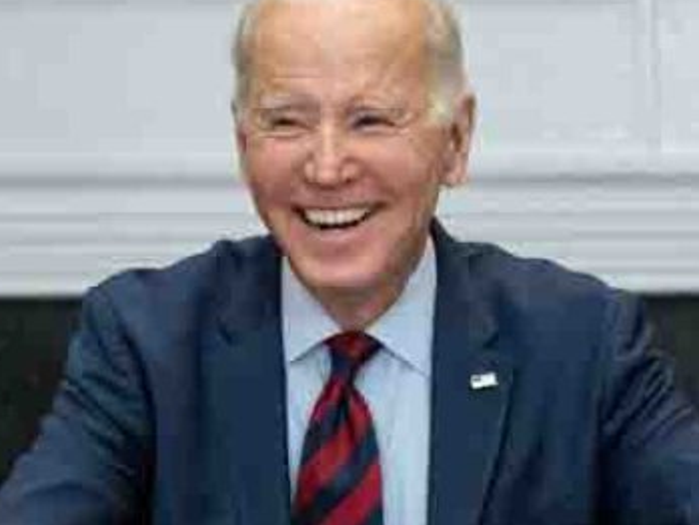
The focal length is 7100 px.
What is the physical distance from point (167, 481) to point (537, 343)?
37 cm

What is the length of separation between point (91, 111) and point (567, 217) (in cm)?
61

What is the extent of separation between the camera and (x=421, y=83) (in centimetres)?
637

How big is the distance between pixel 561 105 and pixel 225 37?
43cm

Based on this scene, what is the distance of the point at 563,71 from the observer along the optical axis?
8.92m

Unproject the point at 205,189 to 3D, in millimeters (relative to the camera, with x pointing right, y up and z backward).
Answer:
(-180, 91, -8868)

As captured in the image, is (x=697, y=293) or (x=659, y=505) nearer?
(x=659, y=505)

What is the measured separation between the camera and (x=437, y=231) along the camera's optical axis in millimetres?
6485

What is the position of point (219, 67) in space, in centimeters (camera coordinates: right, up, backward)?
(-16, 24, -889)

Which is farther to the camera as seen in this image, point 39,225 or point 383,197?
point 39,225

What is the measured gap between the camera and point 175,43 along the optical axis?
351 inches

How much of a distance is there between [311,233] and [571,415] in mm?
313

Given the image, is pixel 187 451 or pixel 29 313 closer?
pixel 187 451

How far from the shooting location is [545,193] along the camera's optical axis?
888 cm

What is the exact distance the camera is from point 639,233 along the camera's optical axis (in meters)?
8.92

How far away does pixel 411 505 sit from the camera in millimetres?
6061

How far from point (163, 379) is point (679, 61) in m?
2.91

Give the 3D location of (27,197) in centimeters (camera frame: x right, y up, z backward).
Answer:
(-40, 8, -890)

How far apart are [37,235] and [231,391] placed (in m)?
2.88

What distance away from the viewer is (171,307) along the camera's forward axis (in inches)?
244

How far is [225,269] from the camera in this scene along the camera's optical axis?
6305 millimetres
